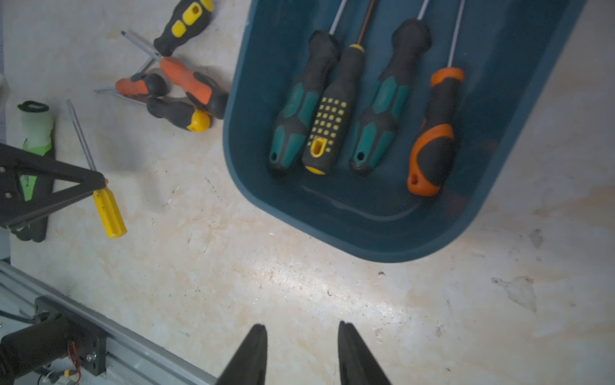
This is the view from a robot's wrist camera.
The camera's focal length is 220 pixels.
the spot at pixel (557, 141) distance from lens ... 5.5 inches.
the spot at pixel (360, 81) depth (from camera) ... 7.0 inches.
farther one between the spot at pixel (471, 163) and the spot at pixel (364, 74) ... The spot at pixel (364, 74).
